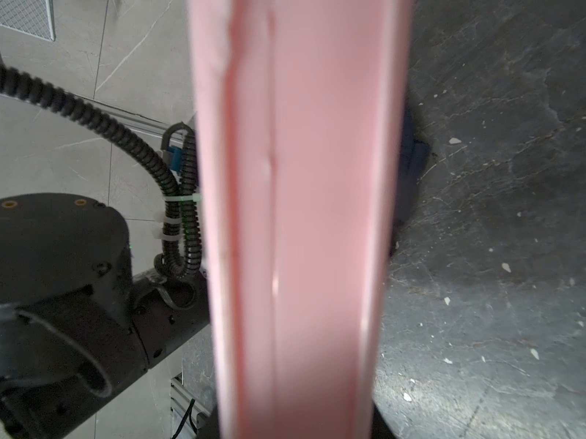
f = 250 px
How far off is point (447, 397) from whoever took this picture? Report lengths in mm. Leave out the unit. Answer: 208
Estimate the real-world distance between point (501, 371) and point (21, 184). Report lengths in mm. Leave out the unit. Answer: 942
Please report the distance between the lens and point (574, 94). Report lengths in mm. Leave out the unit. Answer: 164
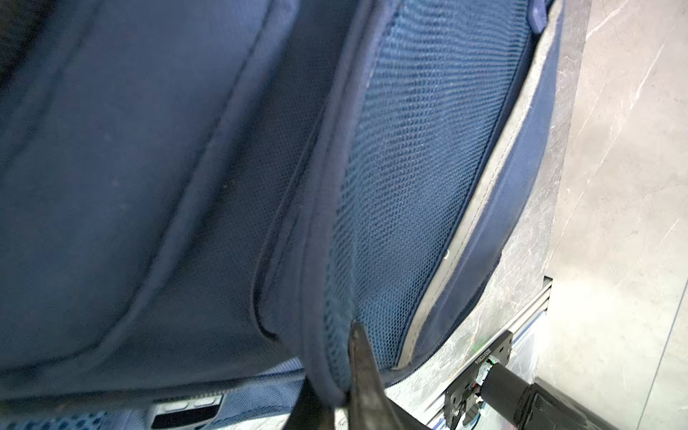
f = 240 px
How far off is point (488, 291) from whoever took this picture? Report lengths in mm. Leave out the unit. Answer: 384
Estimate the real-world distance between point (490, 110) and point (548, 272). Report lengths in mm. Leave out the unit. Answer: 661
Please report the distance between the lens and point (548, 272). Report lengths in mm. Leave out the unit. Answer: 580
